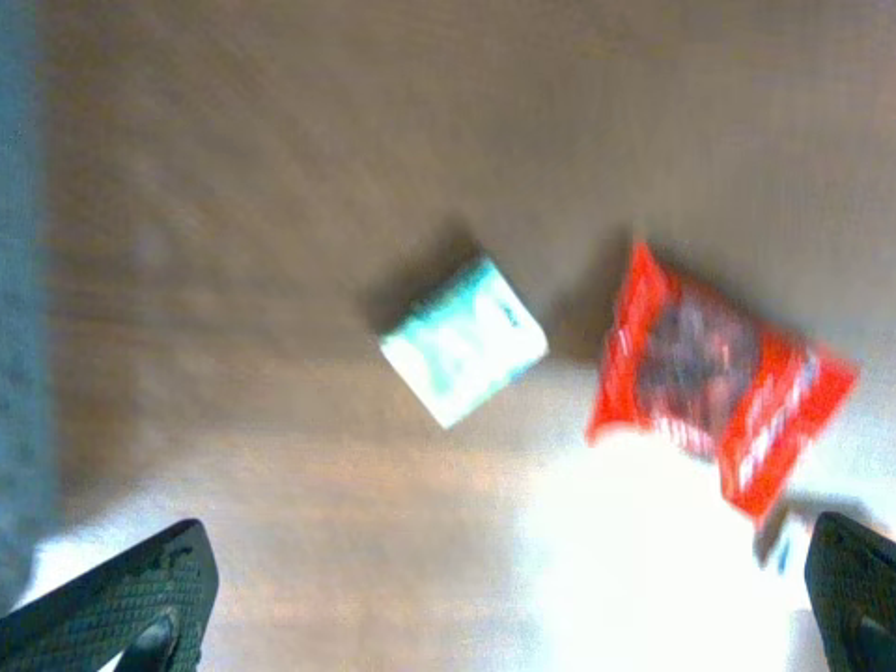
[request] Does the red snack bag at pixel (714, 381) come after or before the image centre in a left-to-right scan?
[reply] after
[request] With x increasing rightward, is the step dx from the red snack bag at pixel (714, 381) to the image centre positive?
[reply] no
